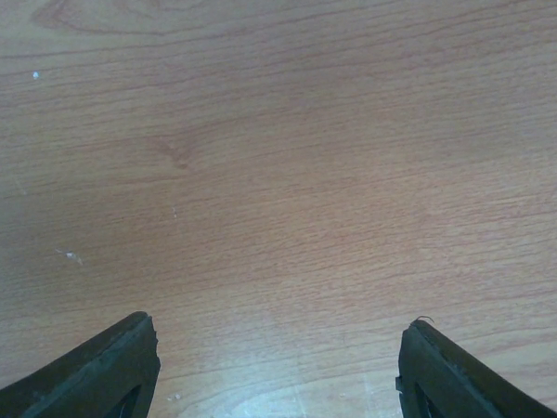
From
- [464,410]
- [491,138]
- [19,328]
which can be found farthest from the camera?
[19,328]

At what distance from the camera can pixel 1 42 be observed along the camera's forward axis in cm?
16.5

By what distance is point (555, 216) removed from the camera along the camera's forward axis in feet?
0.50

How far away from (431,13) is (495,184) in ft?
0.25

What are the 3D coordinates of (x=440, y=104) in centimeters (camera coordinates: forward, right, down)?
(15.4, 6.9, -4.4)

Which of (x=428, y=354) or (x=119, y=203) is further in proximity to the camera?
(x=119, y=203)

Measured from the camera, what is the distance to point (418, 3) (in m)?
0.15

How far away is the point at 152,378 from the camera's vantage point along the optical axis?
90 mm

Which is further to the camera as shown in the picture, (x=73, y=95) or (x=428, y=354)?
(x=73, y=95)

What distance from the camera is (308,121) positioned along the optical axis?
15.8 cm

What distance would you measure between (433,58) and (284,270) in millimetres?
111

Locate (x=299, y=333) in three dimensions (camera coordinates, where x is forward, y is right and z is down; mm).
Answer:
(164, 9, 56)

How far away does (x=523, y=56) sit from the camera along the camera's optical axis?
0.493 feet

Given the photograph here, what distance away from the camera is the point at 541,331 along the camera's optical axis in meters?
0.16

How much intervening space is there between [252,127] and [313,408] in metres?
0.13

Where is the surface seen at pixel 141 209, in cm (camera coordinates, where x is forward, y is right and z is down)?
(16.6, -6.3, 0.0)

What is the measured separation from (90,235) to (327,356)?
0.12 meters

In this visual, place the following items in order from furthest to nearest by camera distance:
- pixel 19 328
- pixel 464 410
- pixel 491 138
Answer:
pixel 19 328 → pixel 491 138 → pixel 464 410

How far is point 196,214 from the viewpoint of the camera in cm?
16.4

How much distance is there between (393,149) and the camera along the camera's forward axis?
0.513ft

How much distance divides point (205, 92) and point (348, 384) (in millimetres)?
146

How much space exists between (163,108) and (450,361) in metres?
0.14
